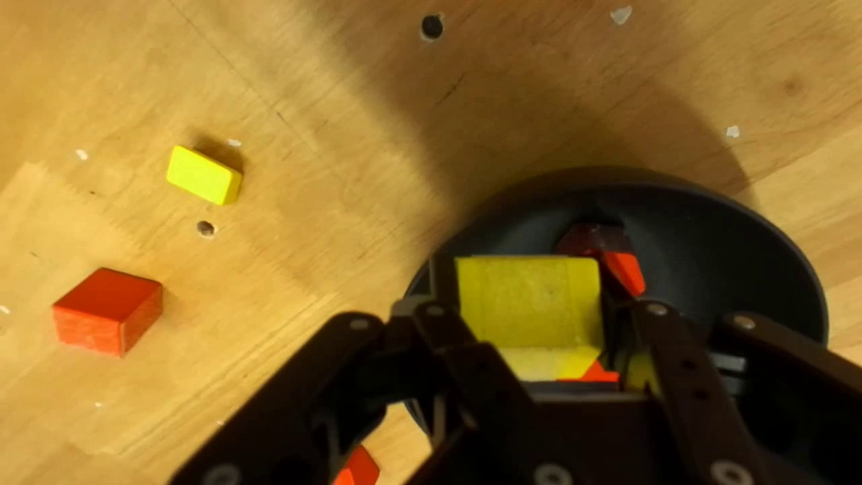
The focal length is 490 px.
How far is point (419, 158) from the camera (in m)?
0.24
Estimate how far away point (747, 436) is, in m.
0.08
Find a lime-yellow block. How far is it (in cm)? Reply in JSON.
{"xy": [199, 174], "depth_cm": 23.0}
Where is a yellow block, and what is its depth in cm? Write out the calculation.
Pixel: (531, 295)
Edge pixels: (527, 257), (533, 380)
Apparent size = √((533 - 527)² + (380 - 257)²) = 123 px
Real size ≈ 3.7 cm
Depth = focal length · real size / apparent size = 490 · 3.7 / 123 = 14.7 cm
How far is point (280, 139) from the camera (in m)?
0.24
